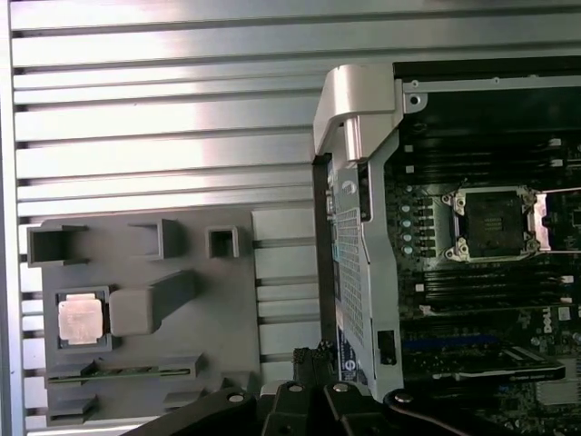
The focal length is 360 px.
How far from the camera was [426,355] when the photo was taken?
0.32m

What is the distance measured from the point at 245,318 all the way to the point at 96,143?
0.800 feet

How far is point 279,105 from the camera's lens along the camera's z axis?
1.253 ft

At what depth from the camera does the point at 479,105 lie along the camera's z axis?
25.3 cm

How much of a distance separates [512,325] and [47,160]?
0.51m

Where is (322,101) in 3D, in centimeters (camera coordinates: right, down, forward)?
(2.4, -8.6, 25.5)

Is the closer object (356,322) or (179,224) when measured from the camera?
(356,322)

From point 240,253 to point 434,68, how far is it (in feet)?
0.73

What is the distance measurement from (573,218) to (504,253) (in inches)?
3.27

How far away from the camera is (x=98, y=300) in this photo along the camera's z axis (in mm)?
354

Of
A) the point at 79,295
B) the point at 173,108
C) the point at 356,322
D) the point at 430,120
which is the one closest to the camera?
the point at 356,322

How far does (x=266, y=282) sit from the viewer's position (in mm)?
380

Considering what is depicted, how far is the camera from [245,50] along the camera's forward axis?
1.255ft

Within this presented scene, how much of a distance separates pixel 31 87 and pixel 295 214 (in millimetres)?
315

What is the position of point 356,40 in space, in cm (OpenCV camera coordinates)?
(7.2, -19.6, 38.4)

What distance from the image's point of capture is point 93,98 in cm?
38.1

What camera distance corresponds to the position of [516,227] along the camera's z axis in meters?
0.36

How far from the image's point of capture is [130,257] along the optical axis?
1.215 feet

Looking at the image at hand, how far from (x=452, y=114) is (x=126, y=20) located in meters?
0.35

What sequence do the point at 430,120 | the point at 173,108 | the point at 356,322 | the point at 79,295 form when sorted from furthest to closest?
the point at 173,108 → the point at 79,295 → the point at 430,120 → the point at 356,322

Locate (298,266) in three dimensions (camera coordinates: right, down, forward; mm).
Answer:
(9, 46, 379)

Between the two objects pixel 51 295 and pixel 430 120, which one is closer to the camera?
pixel 430 120

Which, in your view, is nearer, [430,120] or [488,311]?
[430,120]
